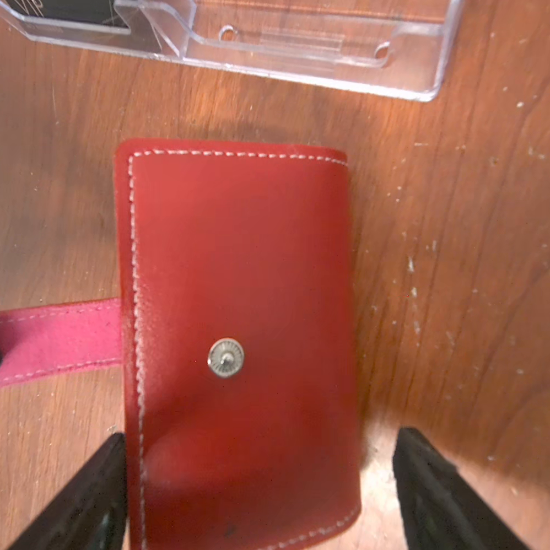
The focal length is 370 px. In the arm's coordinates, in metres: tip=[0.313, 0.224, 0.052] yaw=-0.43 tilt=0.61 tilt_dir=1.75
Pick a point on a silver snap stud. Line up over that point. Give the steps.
Silver snap stud: pixel (225, 356)
Where the gripper would land: (259, 451)
Offset right in the picture ≈ -0.006 m
Offset up in the picture ≈ 0.023 m
Picture right, in the arm's axes = (cos(yaw), sin(yaw)) = (cos(-0.43), sin(-0.43)) = (0.909, -0.417)
Picture up, in the arm's axes = (-sin(yaw), cos(yaw)) = (0.417, 0.909)
Move = offset right × picture right + offset up × picture up = -0.006 × (0.909, -0.417) + 0.023 × (0.417, 0.909) = (0.004, 0.023) m
New position = tip + move = (0.313, 0.224) + (0.004, 0.023) = (0.317, 0.247) m
Length of the move = √(0.004² + 0.023²) = 0.023 m
Lined up before the move (within 0.02 m)? 0.023 ≥ 0.02, so no
